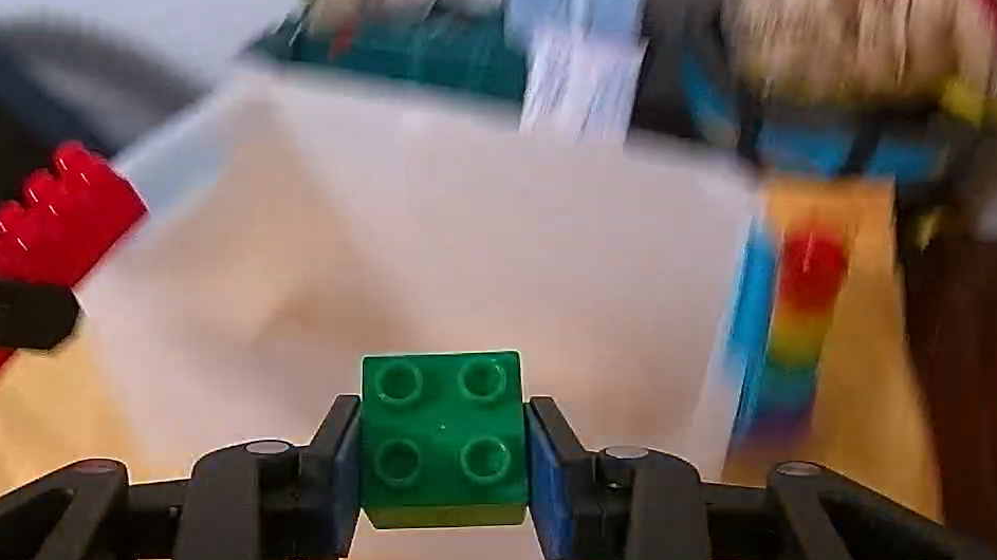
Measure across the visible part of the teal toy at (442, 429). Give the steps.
Actual size ≈ 3.0 cm
Endpoints: (440, 354), (445, 525)
Size in the image = √((445 - 440)² + (525 - 354)²) = 171 px
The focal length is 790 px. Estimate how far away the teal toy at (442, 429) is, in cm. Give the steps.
Depth = focal length · actual size / size in the image = 790 · 3.0 / 171 = 13.9 cm
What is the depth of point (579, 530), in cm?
9.5
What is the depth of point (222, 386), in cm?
27.7
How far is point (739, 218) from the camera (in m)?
0.309
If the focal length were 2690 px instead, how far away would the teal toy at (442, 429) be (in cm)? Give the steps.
Depth = focal length · actual size / size in the image = 2690 · 3.0 / 171 = 47.2 cm
